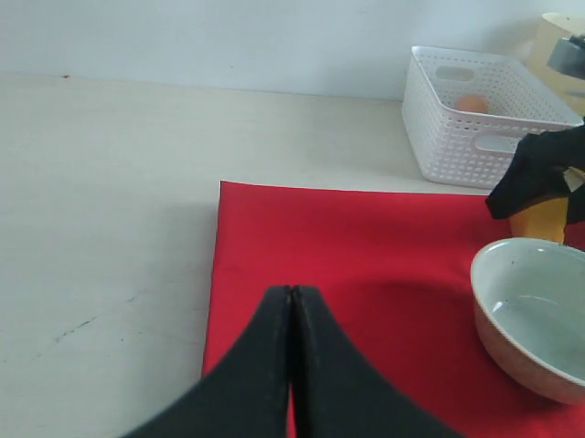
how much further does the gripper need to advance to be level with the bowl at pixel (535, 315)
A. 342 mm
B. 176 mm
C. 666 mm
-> B
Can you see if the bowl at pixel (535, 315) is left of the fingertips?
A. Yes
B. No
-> B
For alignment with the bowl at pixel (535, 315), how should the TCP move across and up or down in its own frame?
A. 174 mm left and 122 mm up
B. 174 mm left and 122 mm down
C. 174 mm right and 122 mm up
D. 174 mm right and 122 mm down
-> D
